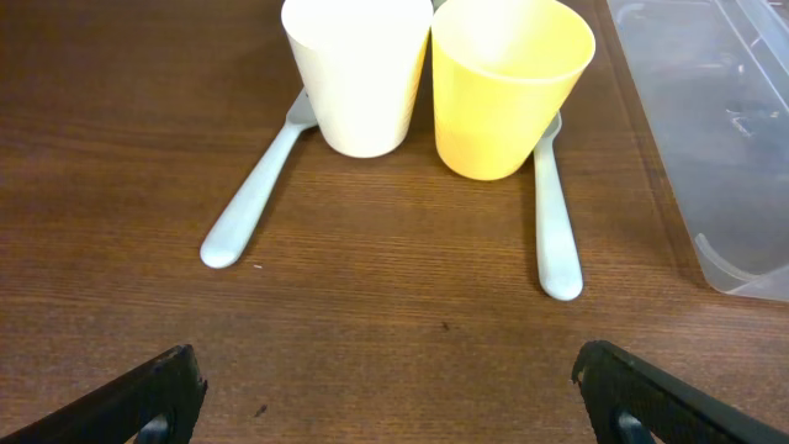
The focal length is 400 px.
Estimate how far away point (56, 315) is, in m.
0.20
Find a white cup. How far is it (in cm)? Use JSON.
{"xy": [338, 35], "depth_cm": 21.9}
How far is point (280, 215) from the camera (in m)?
0.23
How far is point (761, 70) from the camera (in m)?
0.31
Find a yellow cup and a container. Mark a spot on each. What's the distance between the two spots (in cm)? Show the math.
Yellow cup: at (513, 45), depth ~ 22.3 cm
Container: at (705, 47), depth ~ 32.2 cm
Offset across the image ~ 19.1 cm
Depth offset = 32.2 - 22.3 = 9.9 cm
Total distance = sqrt(offset across the image**2 + depth offset**2) = sqrt(19.1**2 + 9.9**2) = 21.5 cm
